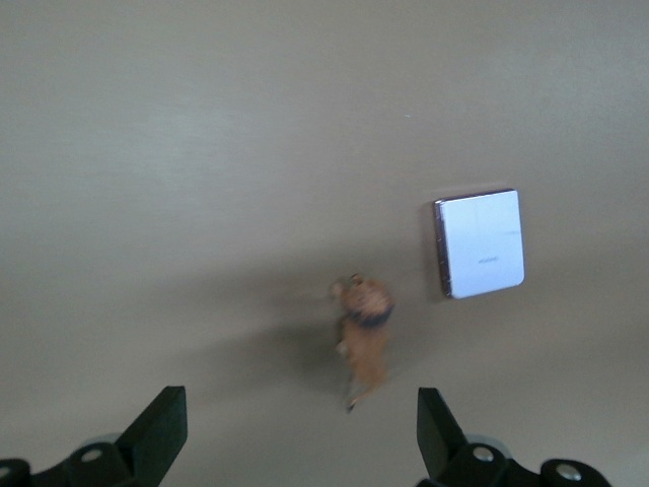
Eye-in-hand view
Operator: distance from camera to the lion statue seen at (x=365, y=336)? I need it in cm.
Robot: The lion statue seen at (x=365, y=336) sits about 29.3 cm away.
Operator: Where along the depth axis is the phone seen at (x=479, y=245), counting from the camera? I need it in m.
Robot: The camera is 0.332 m from the phone seen at (x=479, y=245).
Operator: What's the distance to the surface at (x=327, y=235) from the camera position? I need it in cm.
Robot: 31.8 cm or so.
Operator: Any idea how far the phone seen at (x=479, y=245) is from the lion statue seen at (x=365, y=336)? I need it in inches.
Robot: Close to 5.0 in.
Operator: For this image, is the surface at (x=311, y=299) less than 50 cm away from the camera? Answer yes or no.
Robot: Yes
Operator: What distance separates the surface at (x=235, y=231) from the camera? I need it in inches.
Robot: Looks like 12.0 in.
